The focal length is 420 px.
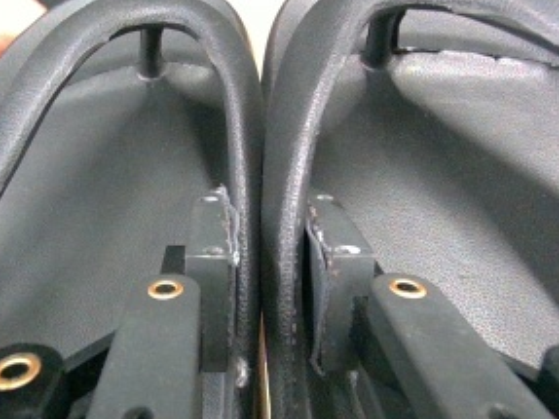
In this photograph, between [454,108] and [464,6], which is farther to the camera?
[454,108]

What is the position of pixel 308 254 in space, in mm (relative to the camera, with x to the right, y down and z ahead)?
(6, 9, 87)

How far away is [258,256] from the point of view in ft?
0.31

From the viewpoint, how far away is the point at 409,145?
0.486 feet

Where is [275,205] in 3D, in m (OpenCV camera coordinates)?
(-0.001, -0.001, 0.090)

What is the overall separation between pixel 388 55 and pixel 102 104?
11.3 centimetres

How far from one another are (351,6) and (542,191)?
80 millimetres

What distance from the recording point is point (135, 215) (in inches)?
5.27

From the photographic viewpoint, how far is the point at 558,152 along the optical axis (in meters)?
0.14

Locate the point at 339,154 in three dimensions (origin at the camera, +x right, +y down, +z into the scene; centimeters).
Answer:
(2.0, -1.8, 14.5)

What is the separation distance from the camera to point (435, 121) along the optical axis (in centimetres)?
15.5

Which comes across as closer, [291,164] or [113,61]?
[291,164]

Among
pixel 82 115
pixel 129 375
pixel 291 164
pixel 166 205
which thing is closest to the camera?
pixel 129 375

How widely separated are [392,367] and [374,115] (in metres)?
0.11

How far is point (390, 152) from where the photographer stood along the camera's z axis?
14.6 cm

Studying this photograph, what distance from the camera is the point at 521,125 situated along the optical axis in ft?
0.49

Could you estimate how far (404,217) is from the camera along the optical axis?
0.417 feet

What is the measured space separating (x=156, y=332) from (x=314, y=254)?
35mm

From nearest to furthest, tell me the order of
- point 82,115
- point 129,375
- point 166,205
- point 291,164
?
point 129,375 < point 291,164 < point 166,205 < point 82,115

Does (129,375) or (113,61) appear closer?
(129,375)

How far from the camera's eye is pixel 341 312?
0.263 feet

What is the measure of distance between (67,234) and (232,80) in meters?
0.07

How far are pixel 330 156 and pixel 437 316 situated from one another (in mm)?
84
